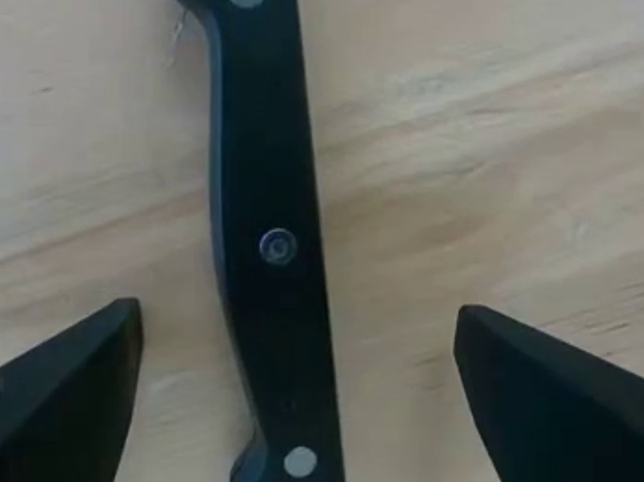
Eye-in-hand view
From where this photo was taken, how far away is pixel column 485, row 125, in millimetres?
Approximately 108 millimetres.

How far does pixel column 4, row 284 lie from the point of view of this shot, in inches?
Around 3.7 inches.

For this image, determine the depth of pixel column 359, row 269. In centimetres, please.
Roughly 11.0 centimetres.

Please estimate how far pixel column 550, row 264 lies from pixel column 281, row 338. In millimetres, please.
It comes to 55 millimetres.

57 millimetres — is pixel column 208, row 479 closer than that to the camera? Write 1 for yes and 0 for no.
0

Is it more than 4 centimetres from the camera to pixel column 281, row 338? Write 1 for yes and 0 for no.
1

